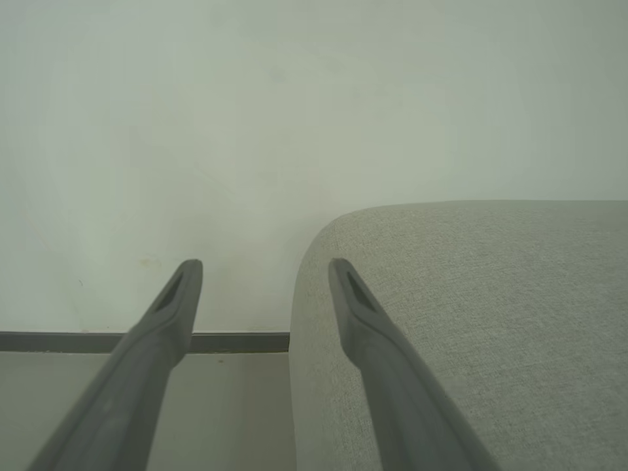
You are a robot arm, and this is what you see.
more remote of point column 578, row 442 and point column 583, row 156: point column 583, row 156
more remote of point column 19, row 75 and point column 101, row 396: point column 19, row 75
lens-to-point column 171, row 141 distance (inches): 16.1
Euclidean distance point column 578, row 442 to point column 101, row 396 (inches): 7.5
